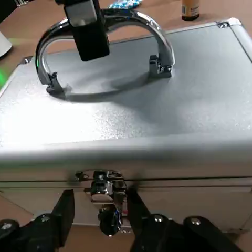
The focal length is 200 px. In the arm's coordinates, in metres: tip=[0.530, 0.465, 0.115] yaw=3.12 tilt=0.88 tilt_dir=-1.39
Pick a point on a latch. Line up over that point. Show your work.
Latch: at (104, 193)
Where the gripper would land: (102, 198)
Error right in the image: about 0.008 m
Error up in the image: about -0.007 m (measured parallel to the ground, though from here the point appears above the landing spot)
Image right, in the arm's axes = (cos(yaw), sin(yaw)) = (cos(3.12), sin(3.12)) = (-1.000, 0.022)
Image up, in the arm's axes = (-sin(yaw), cos(yaw)) = (-0.022, -1.000)
Move = error right * image right + error up * image up = 0.008 * (-1.000, 0.022) + (-0.007) * (-0.022, -1.000) = (-0.008, 0.007) m
New position = tip + move = (0.530, 0.465) + (-0.008, 0.007) = (0.522, 0.472) m
Length of the move = sqrt((-0.008)^2 + 0.007^2) = 0.011 m
Already lined up (within 0.02 m)? 0.011 < 0.02, so yes
